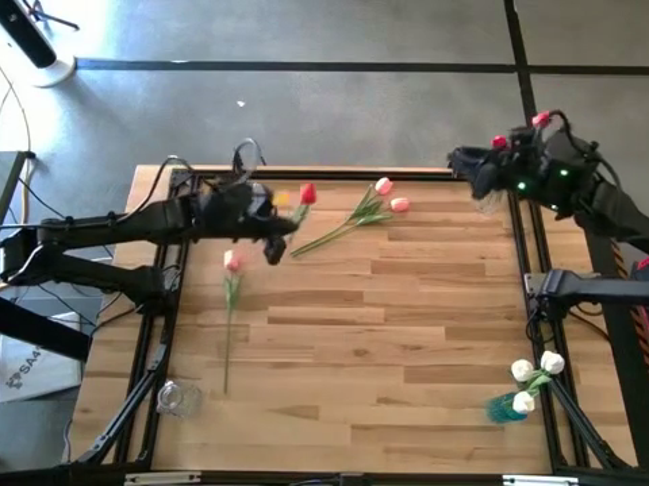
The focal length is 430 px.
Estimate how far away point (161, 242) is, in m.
0.743
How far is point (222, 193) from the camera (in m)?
0.717
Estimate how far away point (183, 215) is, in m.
0.738
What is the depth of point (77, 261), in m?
0.787
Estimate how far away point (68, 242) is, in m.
0.679
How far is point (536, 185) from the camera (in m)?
0.695
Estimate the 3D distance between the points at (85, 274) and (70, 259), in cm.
3.6
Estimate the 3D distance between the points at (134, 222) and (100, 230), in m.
0.051
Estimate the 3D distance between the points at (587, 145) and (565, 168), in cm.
5.1
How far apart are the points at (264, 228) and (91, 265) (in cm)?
33.0
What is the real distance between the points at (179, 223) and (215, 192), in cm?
8.4
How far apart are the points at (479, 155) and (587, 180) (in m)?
0.198
